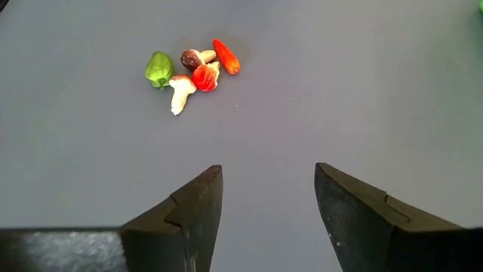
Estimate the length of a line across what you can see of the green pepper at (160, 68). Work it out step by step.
Real size ≈ 3.6 cm
Edge pixels: (152, 85), (167, 55)
Apparent size = √((167 - 152)² + (85 - 55)²) = 34 px
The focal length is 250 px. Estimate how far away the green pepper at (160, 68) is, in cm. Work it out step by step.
Distance = focal length × real size / apparent size = 250 × 3.6 / 34 = 26.5 cm
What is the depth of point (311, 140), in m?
0.218
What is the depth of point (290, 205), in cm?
19.5
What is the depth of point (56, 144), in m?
0.246
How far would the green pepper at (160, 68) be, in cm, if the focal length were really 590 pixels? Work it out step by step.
Distance = focal length × real size / apparent size = 590 × 3.6 / 34 = 62.5 cm
